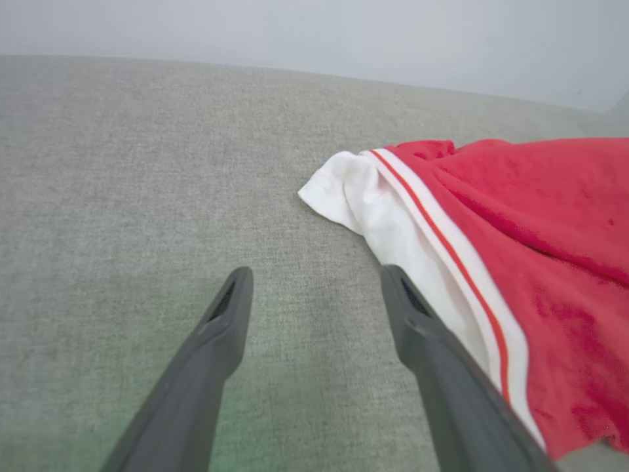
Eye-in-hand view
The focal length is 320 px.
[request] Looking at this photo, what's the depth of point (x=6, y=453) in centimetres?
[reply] 10.4 centimeters
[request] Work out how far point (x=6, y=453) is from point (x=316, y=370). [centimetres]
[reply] 11.0 centimeters
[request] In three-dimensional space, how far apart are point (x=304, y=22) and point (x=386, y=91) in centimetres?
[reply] 17.9 centimeters
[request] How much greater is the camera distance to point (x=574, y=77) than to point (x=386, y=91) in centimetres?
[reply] 22.4 centimeters
